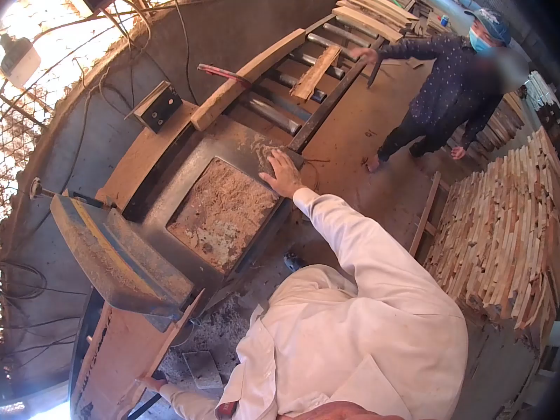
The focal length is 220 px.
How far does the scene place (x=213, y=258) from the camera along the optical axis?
65.5 centimetres

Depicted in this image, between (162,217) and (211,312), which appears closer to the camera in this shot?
(162,217)

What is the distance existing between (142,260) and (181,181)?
0.316 meters

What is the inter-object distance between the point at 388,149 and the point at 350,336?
163.7 cm

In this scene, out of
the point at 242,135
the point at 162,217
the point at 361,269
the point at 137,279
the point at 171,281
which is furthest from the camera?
the point at 242,135

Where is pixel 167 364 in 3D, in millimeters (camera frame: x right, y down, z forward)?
(-983, 1378, 1345)

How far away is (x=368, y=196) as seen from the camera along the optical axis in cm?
166.8

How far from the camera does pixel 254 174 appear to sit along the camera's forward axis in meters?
0.703

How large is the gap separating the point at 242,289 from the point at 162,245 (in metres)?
0.966

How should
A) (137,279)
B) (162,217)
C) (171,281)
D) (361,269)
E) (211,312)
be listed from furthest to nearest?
(211,312)
(162,217)
(171,281)
(137,279)
(361,269)

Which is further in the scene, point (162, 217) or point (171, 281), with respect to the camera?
point (162, 217)

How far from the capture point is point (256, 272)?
1477mm

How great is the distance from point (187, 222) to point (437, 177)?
6.653ft

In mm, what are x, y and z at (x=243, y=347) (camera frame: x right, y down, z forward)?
(-77, 310, 406)

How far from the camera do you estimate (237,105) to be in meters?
0.833

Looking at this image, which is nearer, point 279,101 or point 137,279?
point 137,279

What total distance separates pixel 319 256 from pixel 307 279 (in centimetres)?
91.8

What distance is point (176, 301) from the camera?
0.464 metres

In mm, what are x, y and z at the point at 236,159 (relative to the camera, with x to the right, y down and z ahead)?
(-147, -173, 714)

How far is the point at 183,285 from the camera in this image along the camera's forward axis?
475 millimetres

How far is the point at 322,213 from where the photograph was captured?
20.03 inches

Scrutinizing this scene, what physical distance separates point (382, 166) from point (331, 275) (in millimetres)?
1464

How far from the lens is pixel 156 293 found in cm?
42.3
